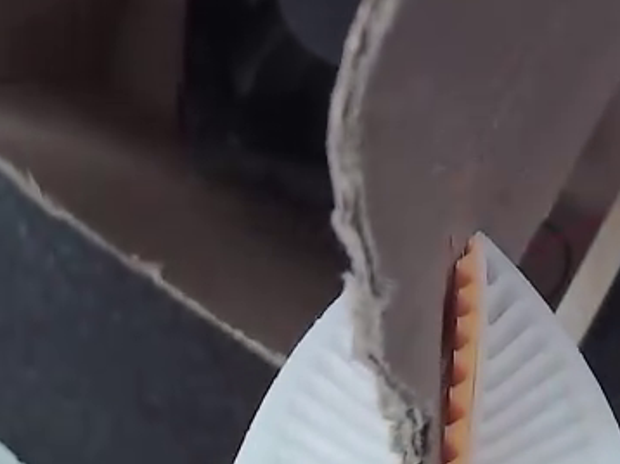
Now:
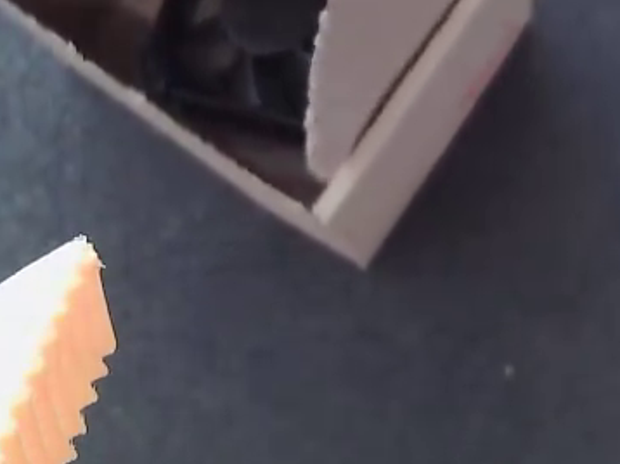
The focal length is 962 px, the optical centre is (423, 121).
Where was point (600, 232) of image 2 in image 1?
out of view
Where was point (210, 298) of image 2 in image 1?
hidden
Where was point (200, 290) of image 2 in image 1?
hidden
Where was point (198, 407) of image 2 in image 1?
out of view
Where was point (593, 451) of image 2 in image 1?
out of view
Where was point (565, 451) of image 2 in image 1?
out of view
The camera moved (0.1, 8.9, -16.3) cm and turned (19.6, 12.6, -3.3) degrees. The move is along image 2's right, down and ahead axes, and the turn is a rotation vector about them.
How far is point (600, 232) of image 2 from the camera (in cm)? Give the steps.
Same point in image 1: out of view, so can't triangulate
Depth ~ 36.9 cm
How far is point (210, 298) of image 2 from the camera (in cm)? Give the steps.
Same point in image 1: hidden, so can't triangulate
Depth ~ 37.3 cm
